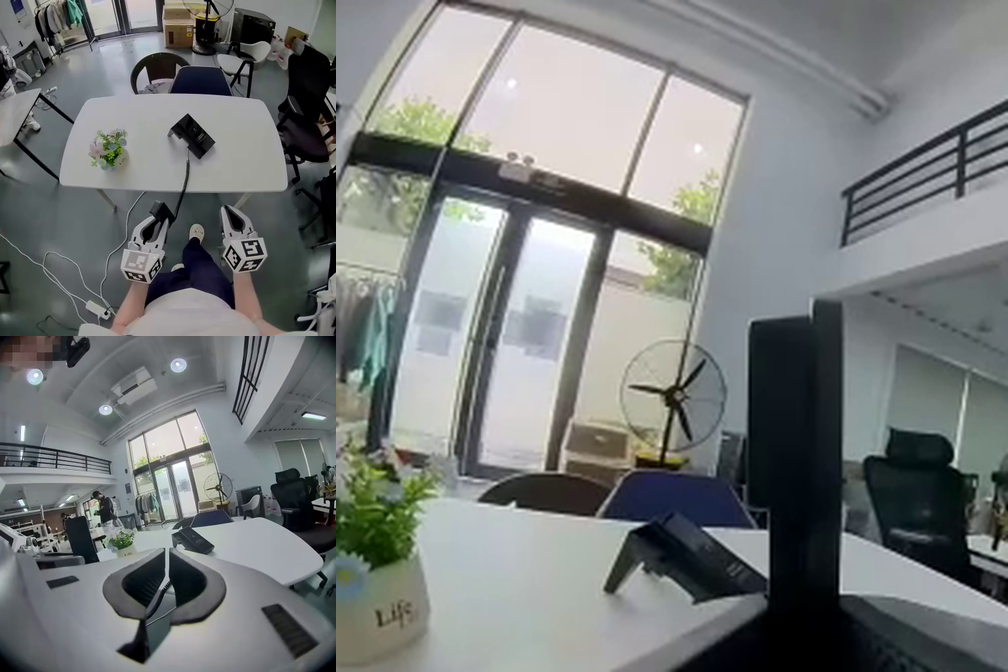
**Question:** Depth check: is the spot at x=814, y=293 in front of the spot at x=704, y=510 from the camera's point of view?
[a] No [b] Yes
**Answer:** a

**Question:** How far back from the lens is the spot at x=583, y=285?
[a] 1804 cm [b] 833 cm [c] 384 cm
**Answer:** c

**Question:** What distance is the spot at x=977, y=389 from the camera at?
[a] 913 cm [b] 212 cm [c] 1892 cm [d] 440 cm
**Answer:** d

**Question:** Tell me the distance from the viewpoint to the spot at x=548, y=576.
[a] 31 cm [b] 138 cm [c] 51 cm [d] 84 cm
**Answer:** c

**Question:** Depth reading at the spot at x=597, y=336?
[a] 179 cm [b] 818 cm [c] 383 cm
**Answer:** c

